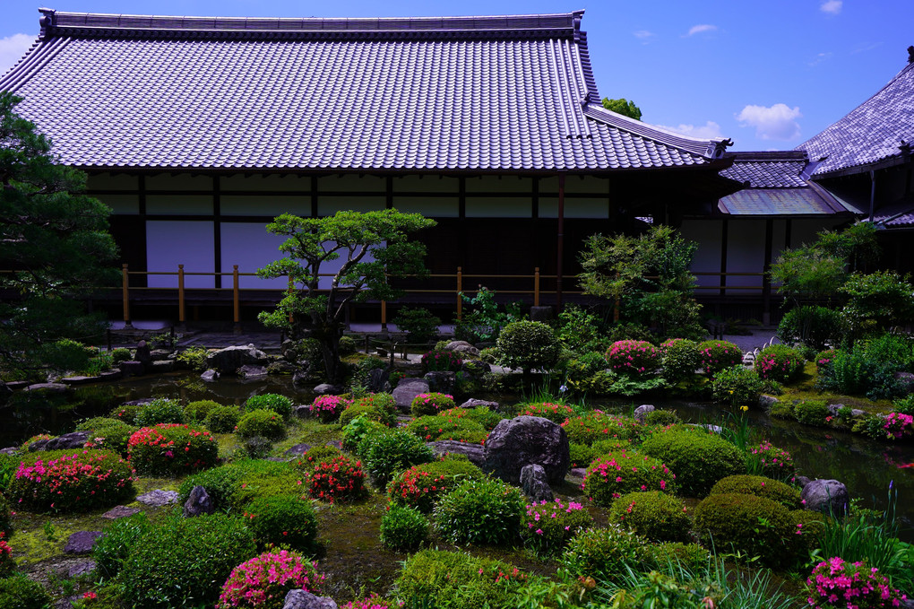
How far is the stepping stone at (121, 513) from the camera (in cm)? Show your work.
Opposite edges: (102, 517), (140, 509)
True size ≈ 38.5 cm
Size in the image = √((140 − 102)² + (517 − 509)²) = 39 px
Focal length ≈ 620 px
Depth = focal length × true size / size in the image = 620 × 38.5 / 39 = 612.1 cm
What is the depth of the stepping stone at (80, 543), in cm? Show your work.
Opposite edges: (63, 551), (101, 531)
True size ≈ 37.2 cm
Size in the image = √((101 − 63)² + (551 − 531)²) = 43 px
Depth = focal length × true size / size in the image = 620 × 37.2 / 43 = 536.4 cm
